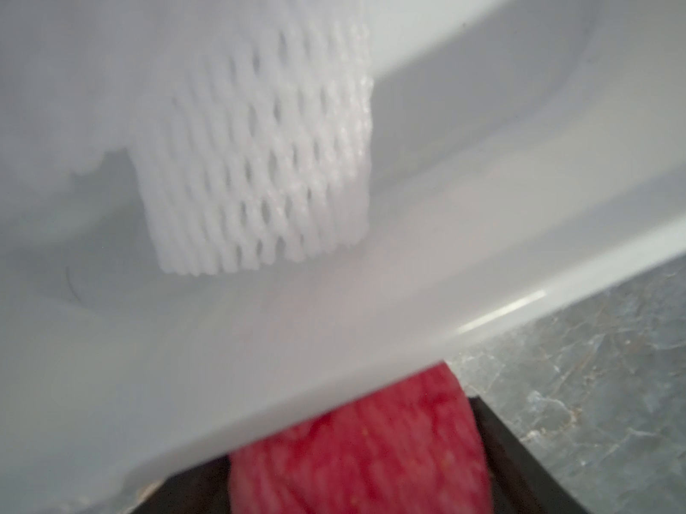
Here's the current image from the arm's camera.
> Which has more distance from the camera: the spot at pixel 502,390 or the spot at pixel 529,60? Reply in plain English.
The spot at pixel 502,390 is further away.
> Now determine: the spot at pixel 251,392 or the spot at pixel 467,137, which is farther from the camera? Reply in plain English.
The spot at pixel 467,137 is further.
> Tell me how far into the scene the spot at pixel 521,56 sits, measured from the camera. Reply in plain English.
It's 8.6 centimeters away.
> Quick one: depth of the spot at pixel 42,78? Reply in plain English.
Looks like 8.9 centimeters.
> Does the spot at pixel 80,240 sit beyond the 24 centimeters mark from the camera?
no
